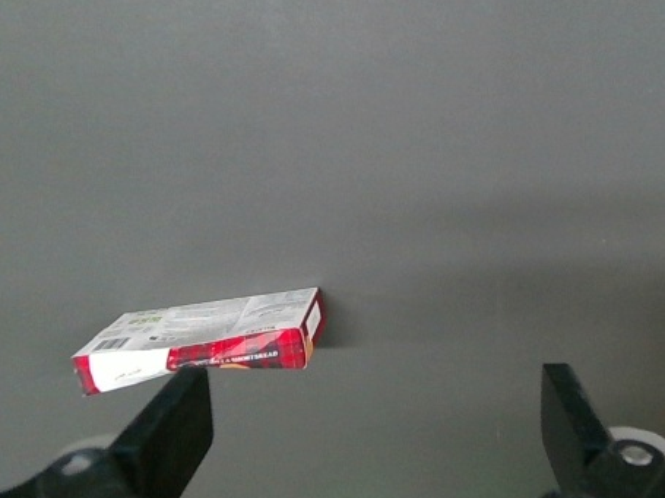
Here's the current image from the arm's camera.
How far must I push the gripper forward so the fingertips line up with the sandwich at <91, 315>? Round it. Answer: I can't answer that: there isn't a sandwich in the photo.
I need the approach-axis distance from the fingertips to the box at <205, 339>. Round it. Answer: 34 cm
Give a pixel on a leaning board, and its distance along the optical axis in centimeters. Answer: I can't tell, because I don't see any leaning board.
